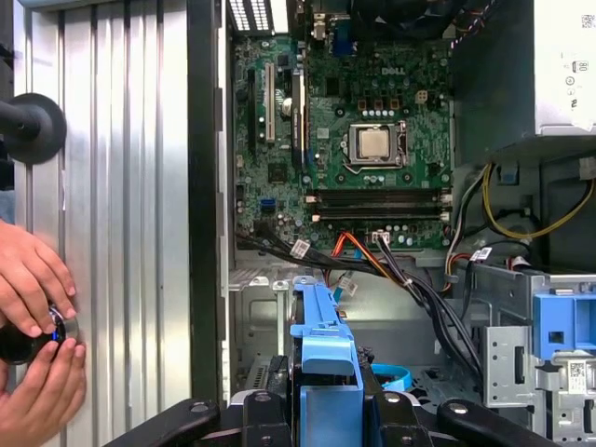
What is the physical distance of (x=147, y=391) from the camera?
1.437 feet

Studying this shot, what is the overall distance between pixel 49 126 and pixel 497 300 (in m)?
0.515

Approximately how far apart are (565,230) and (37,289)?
566 millimetres

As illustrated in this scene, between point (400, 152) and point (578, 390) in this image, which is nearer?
point (578, 390)

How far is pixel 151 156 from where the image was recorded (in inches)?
17.24

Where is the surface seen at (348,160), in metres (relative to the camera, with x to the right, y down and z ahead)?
(0.057, -0.076, 0.417)

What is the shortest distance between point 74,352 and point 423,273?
418 millimetres

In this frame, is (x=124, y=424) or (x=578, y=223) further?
(x=124, y=424)

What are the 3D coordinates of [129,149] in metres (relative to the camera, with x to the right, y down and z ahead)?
(-0.201, -0.094, 0.438)

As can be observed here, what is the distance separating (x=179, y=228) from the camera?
0.437 m

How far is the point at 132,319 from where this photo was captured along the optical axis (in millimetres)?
438

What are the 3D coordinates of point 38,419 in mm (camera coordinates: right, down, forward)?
(-283, 209, 397)

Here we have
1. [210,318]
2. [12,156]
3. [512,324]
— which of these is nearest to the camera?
[210,318]

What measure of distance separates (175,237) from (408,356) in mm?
311

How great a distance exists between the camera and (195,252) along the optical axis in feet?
0.858

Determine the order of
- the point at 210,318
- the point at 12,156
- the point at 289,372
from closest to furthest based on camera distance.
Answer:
the point at 289,372
the point at 210,318
the point at 12,156

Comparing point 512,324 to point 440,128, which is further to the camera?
point 440,128

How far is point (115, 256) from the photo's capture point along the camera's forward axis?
0.439 meters

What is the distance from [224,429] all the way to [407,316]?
14.44 inches

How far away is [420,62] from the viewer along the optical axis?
1.338 ft

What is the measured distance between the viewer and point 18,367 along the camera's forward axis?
1.362ft

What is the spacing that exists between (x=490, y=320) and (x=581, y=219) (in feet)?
0.461

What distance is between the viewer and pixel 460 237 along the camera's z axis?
16.14 inches
